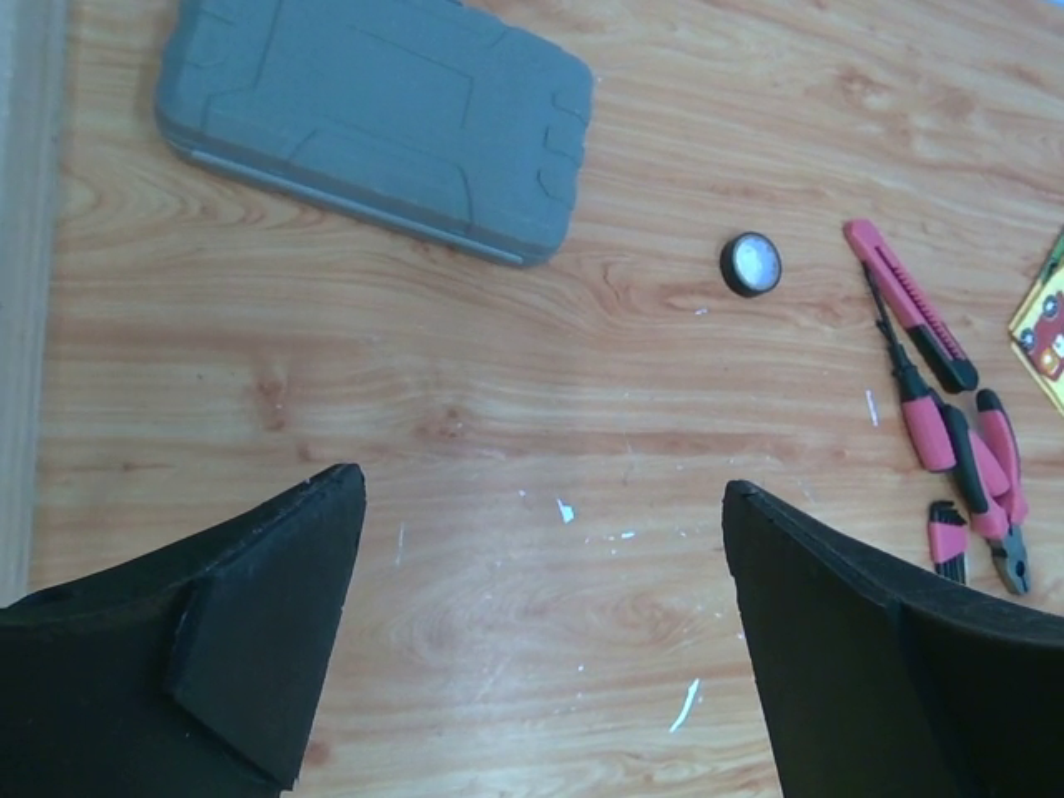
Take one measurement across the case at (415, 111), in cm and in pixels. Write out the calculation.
Actual span ≈ 19.7 cm
Edge pixels: (173, 33), (581, 165)
Span in pixels = √((581 − 173)² + (165 − 33)²) = 429 px
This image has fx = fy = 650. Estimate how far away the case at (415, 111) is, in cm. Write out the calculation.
Distance from the camera = focal length × actual span / span in pixels = 650 × 19.7 / 429 = 29.8 cm
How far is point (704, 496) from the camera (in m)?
0.405
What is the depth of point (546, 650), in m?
0.355
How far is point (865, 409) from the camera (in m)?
0.465
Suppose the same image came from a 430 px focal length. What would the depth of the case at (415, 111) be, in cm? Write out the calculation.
Distance from the camera = focal length × actual span / span in pixels = 430 × 19.7 / 429 = 19.7 cm
